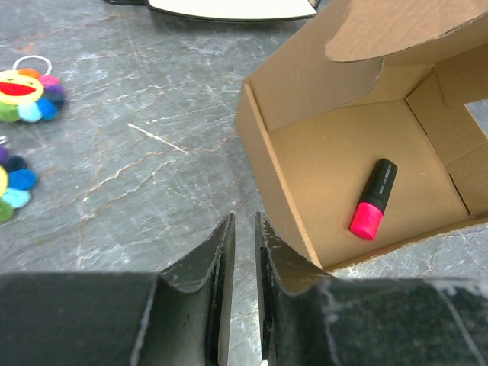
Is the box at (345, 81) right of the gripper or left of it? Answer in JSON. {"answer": "right"}
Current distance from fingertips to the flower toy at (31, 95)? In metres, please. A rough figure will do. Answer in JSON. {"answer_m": 0.25}
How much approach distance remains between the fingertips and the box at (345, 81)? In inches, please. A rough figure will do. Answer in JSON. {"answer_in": 3}
